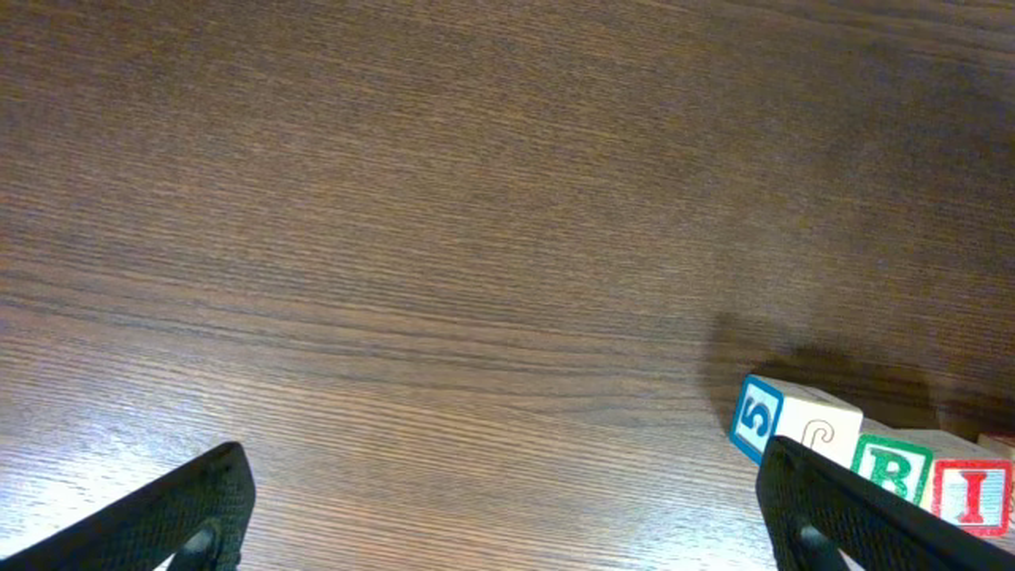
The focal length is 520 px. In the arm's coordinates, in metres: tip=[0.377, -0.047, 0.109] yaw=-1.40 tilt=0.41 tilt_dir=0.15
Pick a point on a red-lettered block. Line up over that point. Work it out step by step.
Red-lettered block: at (968, 494)
Where the gripper would land: (506, 355)
Error right in the image ≈ 0.171 m
Error up in the image ≈ -0.045 m
Image right, in the arm's axes = (cos(yaw), sin(yaw)) = (cos(-1.40), sin(-1.40)) = (0.170, -0.985)
Image up, in the arm's axes = (-sin(yaw), cos(yaw)) = (0.985, 0.170)
Move = error right * image right + error up * image up = 0.171 * (0.170, -0.985) + (-0.045) * (0.985, 0.170) = (-0.015, -0.176) m
Goal = tip + move = (0.377, -0.047) + (-0.015, -0.176) = (0.362, -0.223) m
Length of the move = sqrt((-0.015)^2 + (-0.176)^2) = 0.177 m
Lined up before the move (within 0.02 m)? 0.177 >= 0.02, so no
